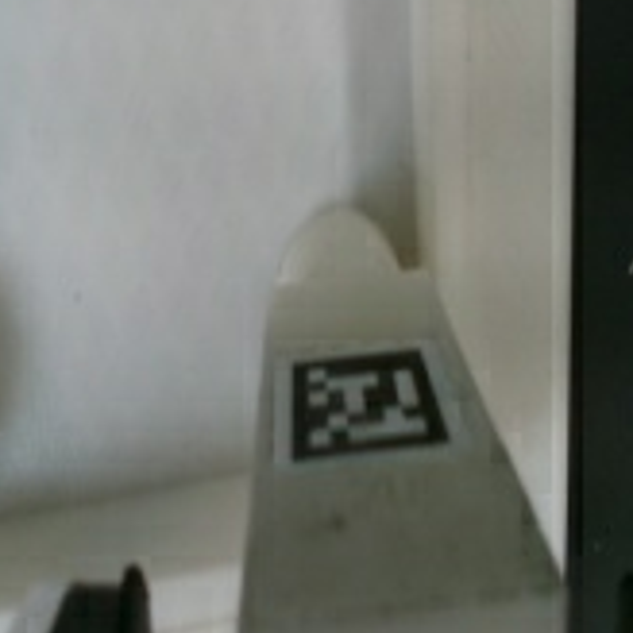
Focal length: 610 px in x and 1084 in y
Operator: How far is the spot at (36,191) beyond the spot at (345,322) as seen from the camera? (Unit: cm)
Robot: 3.6
Operator: What is the Euclidean distance between the spot at (106,476) and the spot at (75,411)? (Unit: cm)
Robot: 1.2
Operator: Measure the straight-line distance from the spot at (407,67) to the spot at (345,322). (Unit: cm)
Robot: 4.9
Operator: Find the distance between the spot at (407,67) and the camera. (Unit: cm)
Robot: 13.8
Operator: the depth at the spot at (75,411)? (Unit: cm)
Robot: 15.0
